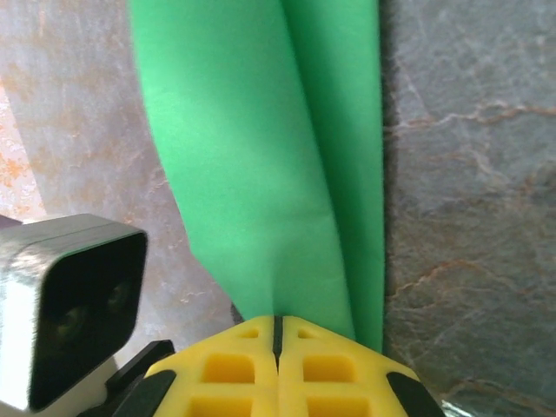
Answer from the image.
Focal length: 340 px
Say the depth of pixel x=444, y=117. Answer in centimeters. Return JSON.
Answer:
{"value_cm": 6.0}
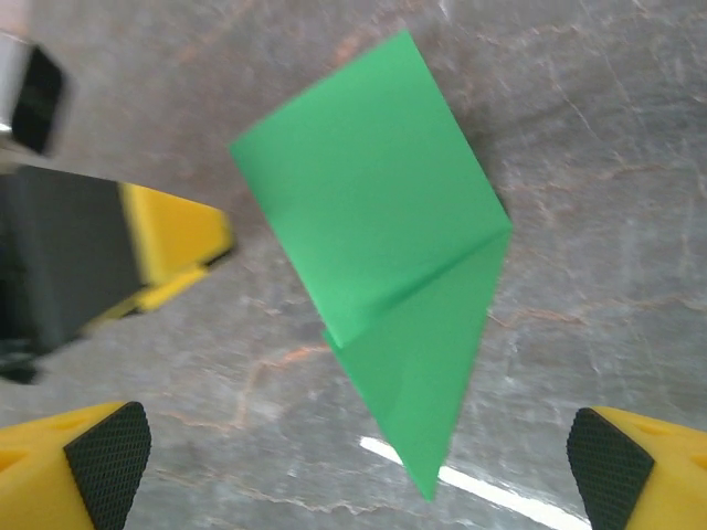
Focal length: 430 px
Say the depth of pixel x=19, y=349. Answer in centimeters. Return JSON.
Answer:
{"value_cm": 14.0}
